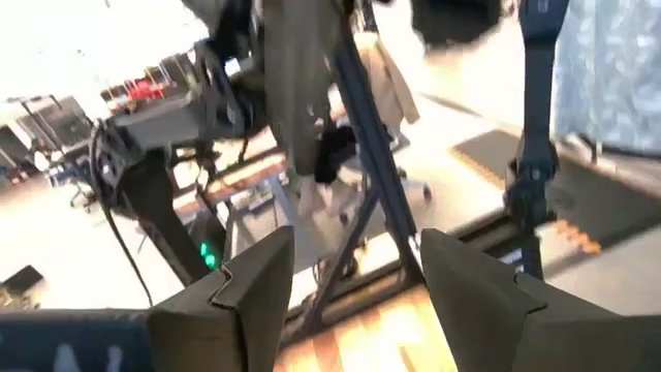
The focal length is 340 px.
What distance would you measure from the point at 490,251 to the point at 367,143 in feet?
1.163

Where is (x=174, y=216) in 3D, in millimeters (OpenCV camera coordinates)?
(-225, 40, 472)

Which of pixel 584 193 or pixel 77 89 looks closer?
pixel 584 193

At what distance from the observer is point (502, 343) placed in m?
0.065

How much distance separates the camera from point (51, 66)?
3.779 metres

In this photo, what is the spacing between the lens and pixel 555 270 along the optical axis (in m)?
1.629

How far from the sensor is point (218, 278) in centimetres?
7.1

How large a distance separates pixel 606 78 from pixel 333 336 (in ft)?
6.461

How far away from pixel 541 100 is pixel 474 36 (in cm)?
39.9

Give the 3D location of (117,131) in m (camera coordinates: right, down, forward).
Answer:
(-0.242, -0.064, 0.373)

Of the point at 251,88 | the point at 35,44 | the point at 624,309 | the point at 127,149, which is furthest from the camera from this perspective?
the point at 35,44

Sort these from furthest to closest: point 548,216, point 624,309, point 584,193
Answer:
1. point 584,193
2. point 624,309
3. point 548,216

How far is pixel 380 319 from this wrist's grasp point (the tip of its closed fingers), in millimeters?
538

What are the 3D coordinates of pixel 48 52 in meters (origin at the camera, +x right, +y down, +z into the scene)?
(-3.190, -1.526, 3.708)

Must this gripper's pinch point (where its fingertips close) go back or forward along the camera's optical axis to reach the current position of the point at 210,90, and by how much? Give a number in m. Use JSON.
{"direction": "forward", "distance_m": 0.168}

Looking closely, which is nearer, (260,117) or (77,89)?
(260,117)

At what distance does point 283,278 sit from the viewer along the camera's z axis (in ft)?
0.272

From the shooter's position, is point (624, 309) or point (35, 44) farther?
point (35, 44)

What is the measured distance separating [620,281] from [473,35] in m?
1.817

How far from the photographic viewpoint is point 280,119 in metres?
0.270

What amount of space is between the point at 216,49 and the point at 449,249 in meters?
0.241

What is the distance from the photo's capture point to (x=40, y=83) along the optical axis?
385.0cm

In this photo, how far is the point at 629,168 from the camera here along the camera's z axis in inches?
76.38

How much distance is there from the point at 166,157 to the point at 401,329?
45.4 centimetres

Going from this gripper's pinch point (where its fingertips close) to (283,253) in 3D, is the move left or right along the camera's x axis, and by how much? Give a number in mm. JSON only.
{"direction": "left", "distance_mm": 23}

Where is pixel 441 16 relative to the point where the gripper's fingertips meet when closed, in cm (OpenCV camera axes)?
(5.2, -11.8, 8.1)

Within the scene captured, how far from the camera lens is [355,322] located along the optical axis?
61.1 cm
